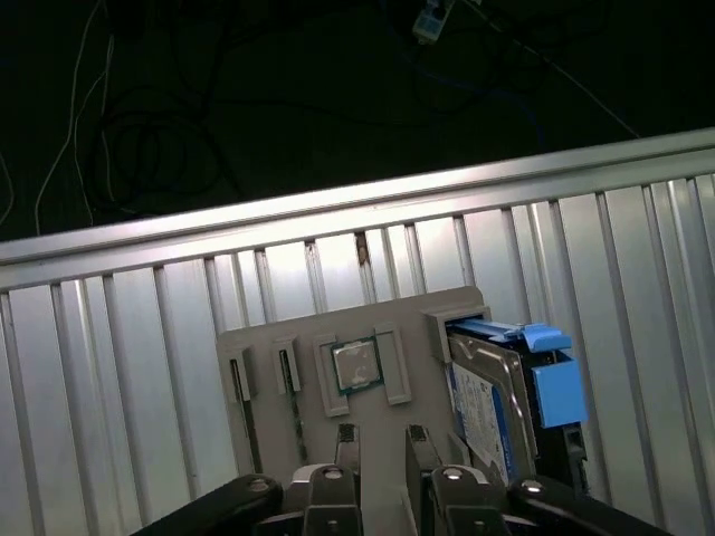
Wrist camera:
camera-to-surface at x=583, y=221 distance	35.9 cm.
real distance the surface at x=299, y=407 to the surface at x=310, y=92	104.9 cm.
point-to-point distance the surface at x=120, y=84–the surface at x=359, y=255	115.9 cm.
